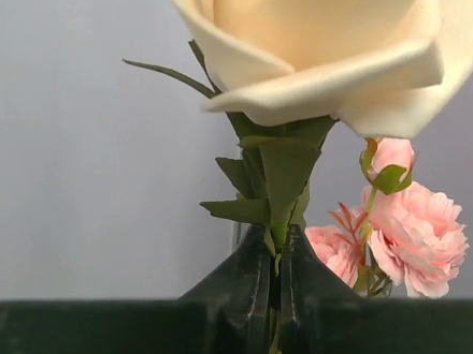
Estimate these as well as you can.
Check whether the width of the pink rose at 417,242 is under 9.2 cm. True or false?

true

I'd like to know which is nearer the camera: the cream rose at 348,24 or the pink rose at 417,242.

cream rose

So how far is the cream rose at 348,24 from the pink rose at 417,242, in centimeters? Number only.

15.9

